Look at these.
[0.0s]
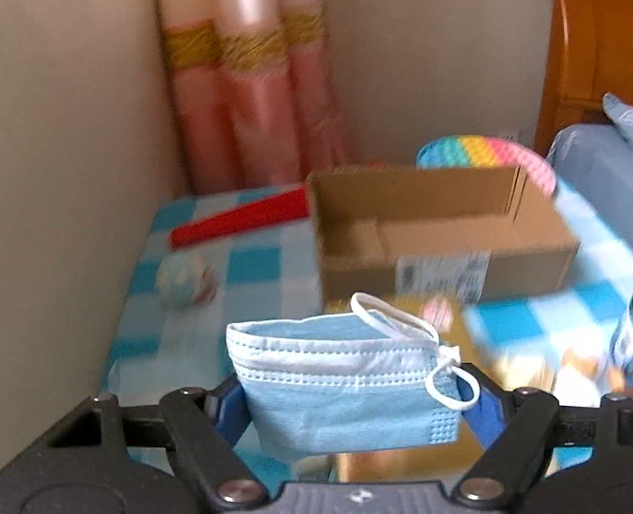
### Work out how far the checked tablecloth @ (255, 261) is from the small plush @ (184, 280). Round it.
9 cm

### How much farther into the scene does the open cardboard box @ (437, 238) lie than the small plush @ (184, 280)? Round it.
6 cm

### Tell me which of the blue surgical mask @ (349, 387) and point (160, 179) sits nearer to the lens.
the blue surgical mask @ (349, 387)

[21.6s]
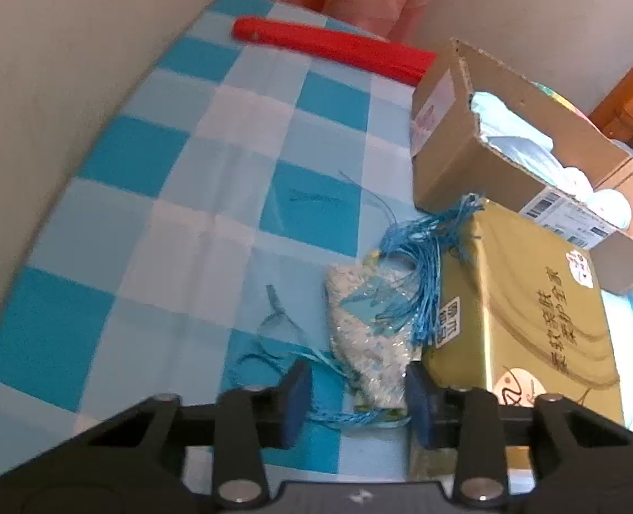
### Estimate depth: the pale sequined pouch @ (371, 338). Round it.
17 cm

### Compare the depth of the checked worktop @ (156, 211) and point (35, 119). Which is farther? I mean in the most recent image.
the checked worktop @ (156, 211)

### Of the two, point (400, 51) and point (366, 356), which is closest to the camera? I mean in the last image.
point (366, 356)

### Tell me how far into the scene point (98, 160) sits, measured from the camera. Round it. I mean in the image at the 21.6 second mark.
20 cm

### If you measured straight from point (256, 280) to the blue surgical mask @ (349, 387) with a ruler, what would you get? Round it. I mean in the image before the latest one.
29 cm

